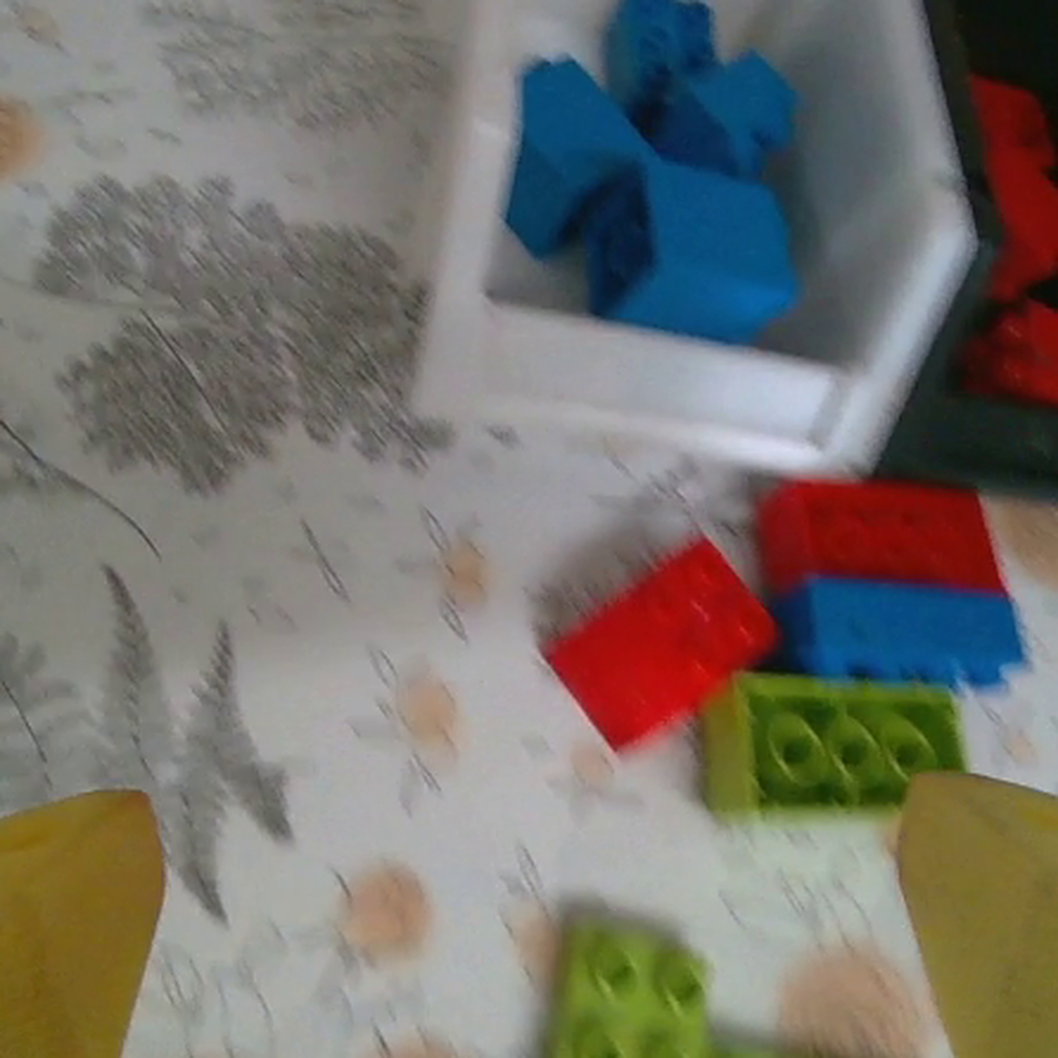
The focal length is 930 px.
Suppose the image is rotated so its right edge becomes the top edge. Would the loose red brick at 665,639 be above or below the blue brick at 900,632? below
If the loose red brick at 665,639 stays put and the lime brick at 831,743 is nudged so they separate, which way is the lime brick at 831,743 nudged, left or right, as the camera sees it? right
